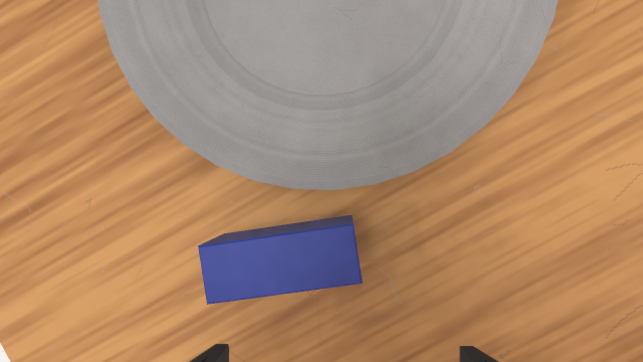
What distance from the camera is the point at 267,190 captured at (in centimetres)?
16.0

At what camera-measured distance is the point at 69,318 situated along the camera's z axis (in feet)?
0.55

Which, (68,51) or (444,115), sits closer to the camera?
(444,115)

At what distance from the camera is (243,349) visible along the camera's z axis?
0.16 metres

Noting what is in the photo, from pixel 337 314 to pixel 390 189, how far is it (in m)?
0.06

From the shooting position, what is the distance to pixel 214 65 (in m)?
0.15

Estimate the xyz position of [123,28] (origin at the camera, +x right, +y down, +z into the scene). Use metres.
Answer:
(-0.078, -0.059, 0.148)

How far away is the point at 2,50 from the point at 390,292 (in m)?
0.20

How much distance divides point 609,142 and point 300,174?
0.12m

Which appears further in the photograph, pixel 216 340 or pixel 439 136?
pixel 216 340

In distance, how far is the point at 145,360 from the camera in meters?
0.16

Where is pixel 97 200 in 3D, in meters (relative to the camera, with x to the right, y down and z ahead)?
(-0.097, 0.009, 0.165)

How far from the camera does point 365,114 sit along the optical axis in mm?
148

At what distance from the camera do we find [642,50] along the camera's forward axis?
5.92 inches

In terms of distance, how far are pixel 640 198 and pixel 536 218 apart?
1.62 inches

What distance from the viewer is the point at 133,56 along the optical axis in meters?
0.15

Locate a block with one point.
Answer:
(280, 259)
